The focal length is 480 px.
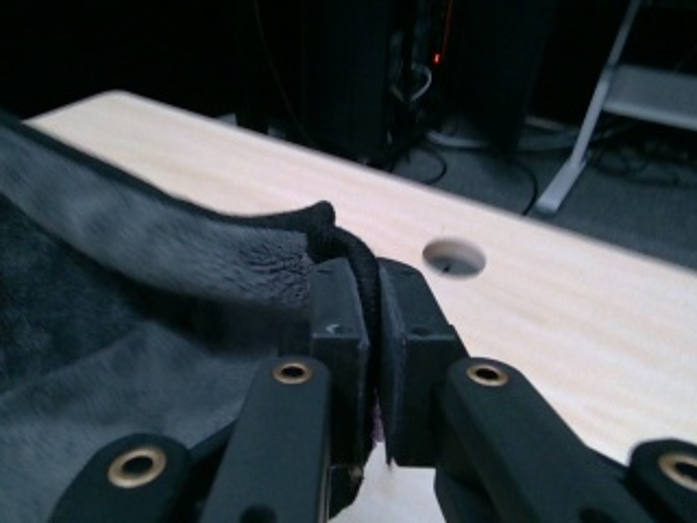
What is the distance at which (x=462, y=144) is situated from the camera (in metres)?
2.056

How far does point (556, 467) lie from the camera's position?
51mm

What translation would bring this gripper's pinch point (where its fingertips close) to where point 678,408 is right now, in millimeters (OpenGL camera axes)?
(189, -78, -173)

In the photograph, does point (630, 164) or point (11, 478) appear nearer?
point (11, 478)

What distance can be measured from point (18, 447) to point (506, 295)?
0.310 meters

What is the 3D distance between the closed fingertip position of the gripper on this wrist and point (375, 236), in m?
0.294

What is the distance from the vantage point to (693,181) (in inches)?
73.38

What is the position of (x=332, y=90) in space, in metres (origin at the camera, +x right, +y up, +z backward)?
(-0.061, 0.619, -1.709)

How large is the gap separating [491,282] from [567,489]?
1.078 ft

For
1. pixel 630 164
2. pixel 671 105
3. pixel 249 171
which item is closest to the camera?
pixel 249 171

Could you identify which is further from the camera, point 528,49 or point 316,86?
point 316,86

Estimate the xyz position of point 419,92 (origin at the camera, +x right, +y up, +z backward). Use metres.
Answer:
(0.270, 0.653, -1.850)

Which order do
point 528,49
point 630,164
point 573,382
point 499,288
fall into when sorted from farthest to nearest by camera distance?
1. point 630,164
2. point 528,49
3. point 499,288
4. point 573,382

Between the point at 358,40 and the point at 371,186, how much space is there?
4.197 ft

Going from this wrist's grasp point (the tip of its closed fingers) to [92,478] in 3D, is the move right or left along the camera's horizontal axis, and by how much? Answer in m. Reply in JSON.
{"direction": "left", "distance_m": 0.029}

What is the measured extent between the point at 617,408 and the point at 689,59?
1.876m

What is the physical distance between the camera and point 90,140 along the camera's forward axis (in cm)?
53.5

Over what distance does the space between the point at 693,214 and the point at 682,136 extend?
423 millimetres

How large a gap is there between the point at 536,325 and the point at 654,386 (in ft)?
0.240

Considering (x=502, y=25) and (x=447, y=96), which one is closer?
(x=502, y=25)

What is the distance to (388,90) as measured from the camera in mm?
1668

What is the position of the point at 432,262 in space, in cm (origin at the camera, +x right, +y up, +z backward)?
(6.7, -0.1, -39.0)

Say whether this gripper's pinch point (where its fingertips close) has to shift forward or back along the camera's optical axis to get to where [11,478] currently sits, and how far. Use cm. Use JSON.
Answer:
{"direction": "forward", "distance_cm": 7.9}

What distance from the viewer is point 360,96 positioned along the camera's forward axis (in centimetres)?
167.7

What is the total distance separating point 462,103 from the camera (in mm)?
1947

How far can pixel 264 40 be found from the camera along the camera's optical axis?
62.76 inches

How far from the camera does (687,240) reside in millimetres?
1574
